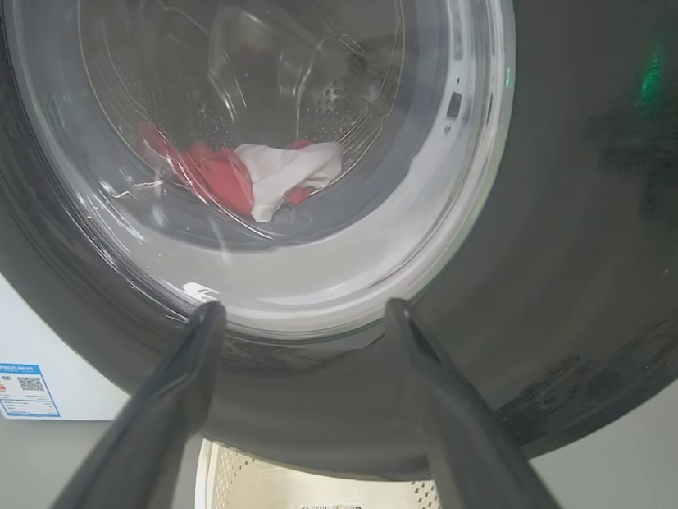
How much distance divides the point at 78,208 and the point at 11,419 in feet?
1.363

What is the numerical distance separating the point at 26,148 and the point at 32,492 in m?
0.438

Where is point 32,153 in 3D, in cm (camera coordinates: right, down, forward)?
(-23.9, -7.8, 28.5)

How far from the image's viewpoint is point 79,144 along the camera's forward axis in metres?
0.322

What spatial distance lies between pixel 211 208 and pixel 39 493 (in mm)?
420

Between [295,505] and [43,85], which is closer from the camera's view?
[43,85]

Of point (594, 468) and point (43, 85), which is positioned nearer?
point (43, 85)

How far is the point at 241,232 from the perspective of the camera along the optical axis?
0.405m

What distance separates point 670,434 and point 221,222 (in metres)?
0.834

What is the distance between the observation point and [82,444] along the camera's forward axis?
0.507 m

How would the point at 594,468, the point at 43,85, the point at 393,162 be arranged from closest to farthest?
the point at 43,85
the point at 393,162
the point at 594,468

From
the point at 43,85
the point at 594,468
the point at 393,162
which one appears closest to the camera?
the point at 43,85

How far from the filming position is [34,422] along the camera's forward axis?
52.0cm

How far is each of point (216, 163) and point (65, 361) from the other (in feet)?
0.976

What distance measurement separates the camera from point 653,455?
2.218 feet

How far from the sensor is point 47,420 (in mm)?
525

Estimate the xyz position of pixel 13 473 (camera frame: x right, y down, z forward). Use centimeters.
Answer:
(-41.6, 28.2, 46.5)

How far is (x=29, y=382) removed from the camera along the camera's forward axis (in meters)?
0.459

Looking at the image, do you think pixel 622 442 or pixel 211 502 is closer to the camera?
pixel 211 502

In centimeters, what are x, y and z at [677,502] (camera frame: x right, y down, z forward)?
(50.7, 37.1, 61.5)

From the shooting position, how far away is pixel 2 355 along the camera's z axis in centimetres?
42.6

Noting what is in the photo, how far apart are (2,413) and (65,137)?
463mm

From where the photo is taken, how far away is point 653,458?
0.671 meters
